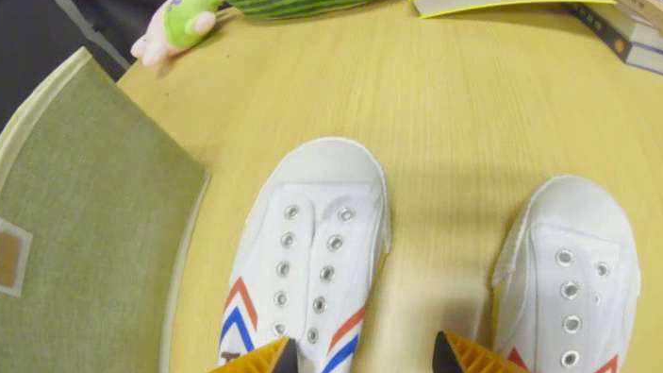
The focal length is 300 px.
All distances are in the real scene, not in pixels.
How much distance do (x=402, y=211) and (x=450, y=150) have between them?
64 millimetres

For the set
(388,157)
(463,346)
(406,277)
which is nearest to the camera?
(463,346)

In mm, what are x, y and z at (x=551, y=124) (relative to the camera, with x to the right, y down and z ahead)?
(172, -63, 191)

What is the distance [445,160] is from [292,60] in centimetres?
23.9

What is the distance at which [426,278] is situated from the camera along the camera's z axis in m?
0.17

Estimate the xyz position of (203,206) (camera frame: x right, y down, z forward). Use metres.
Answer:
(-0.117, 0.018, 0.258)

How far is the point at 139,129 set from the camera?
0.19m

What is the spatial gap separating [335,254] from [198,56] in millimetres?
495

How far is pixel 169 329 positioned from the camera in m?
0.20

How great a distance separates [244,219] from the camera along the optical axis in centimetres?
23.4

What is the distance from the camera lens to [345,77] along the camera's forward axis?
28.7 centimetres

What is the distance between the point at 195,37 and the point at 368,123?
42.2 cm

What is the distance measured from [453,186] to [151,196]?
0.22m

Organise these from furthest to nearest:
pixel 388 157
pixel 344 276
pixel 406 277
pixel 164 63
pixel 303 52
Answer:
pixel 164 63 → pixel 303 52 → pixel 388 157 → pixel 406 277 → pixel 344 276

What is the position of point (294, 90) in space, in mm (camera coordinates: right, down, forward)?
(-39, -115, 300)

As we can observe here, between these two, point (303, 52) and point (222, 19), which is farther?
point (222, 19)

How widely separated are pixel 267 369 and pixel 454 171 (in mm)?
178

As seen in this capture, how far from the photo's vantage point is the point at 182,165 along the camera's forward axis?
9.29 inches

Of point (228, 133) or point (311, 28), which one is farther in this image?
point (311, 28)

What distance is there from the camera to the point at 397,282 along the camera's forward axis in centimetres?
17.2

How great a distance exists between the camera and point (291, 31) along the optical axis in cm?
38.6

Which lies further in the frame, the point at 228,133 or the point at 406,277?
the point at 228,133

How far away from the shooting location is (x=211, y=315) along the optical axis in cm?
20.0
